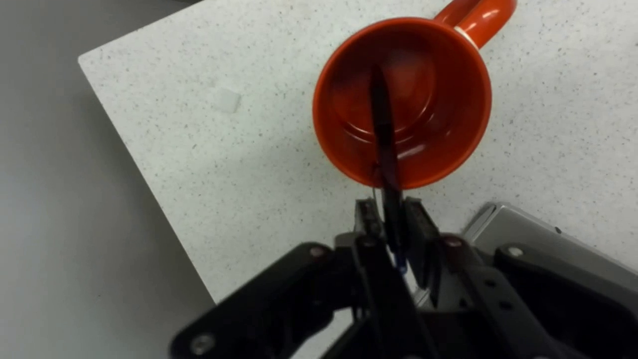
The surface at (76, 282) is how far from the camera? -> 29.8 centimeters
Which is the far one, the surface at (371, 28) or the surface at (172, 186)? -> the surface at (172, 186)
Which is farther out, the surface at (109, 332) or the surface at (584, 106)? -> the surface at (109, 332)
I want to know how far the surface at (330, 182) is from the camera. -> 29.2 centimeters
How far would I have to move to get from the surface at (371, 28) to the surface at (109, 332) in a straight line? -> 32.2 centimeters
